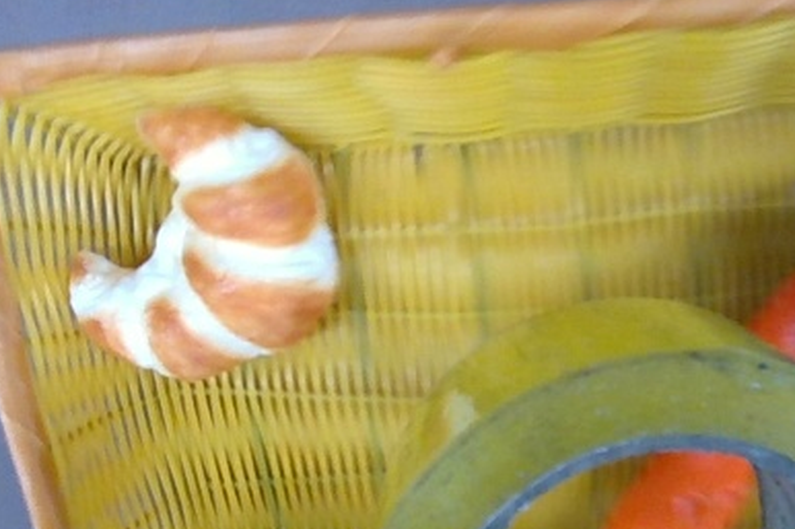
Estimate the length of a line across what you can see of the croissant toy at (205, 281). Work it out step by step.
Physical span ≈ 9.6 cm
Opposite edges: (163, 375), (274, 129)
Apparent span = sqrt((274 - 163)^2 + (375 - 129)^2) = 270 px
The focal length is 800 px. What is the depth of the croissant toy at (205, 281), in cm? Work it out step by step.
Distance = focal length * physical span / apparent span = 800 * 9.6 / 270 = 28.4 cm
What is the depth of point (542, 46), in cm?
24.4
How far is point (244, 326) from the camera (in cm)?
27.5
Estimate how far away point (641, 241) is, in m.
0.312
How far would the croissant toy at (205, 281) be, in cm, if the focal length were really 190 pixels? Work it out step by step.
Distance = focal length * physical span / apparent span = 190 * 9.6 / 270 = 6.8 cm
